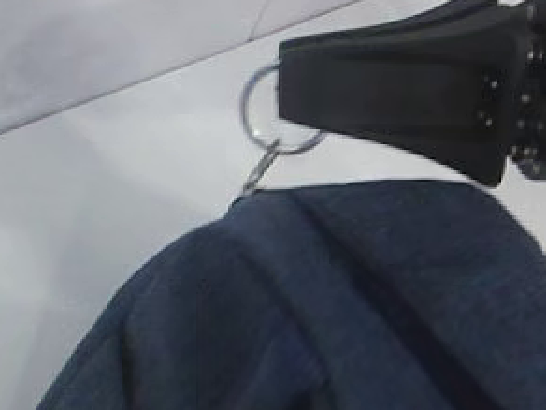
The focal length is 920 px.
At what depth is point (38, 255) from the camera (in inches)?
15.87

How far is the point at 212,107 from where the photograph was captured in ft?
1.561

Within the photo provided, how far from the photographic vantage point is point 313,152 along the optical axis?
1.577 ft

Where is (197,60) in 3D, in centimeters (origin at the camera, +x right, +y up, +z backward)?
(-3.8, 7.4, -48.5)

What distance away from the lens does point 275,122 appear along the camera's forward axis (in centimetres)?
48.4

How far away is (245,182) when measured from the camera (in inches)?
18.08

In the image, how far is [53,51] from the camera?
39.6 centimetres

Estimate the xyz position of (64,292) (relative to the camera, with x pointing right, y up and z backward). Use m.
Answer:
(-0.086, -0.037, -0.398)

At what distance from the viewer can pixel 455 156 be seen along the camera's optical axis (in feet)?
0.912

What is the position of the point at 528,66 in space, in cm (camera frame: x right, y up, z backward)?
(7.4, 4.0, -26.1)

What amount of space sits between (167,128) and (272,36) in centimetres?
9.0

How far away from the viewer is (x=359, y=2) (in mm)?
548

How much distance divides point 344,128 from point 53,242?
0.576 feet

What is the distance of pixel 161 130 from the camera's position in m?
0.459
